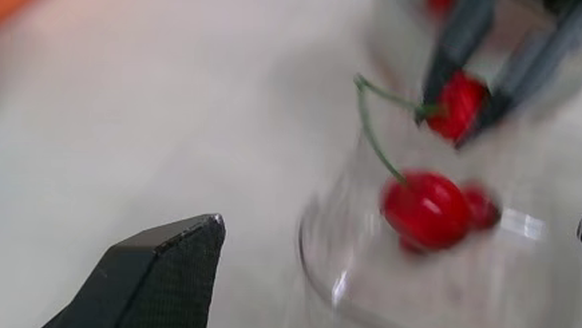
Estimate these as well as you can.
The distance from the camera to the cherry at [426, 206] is 27 centimeters.
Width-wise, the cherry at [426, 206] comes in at 4 centimeters.
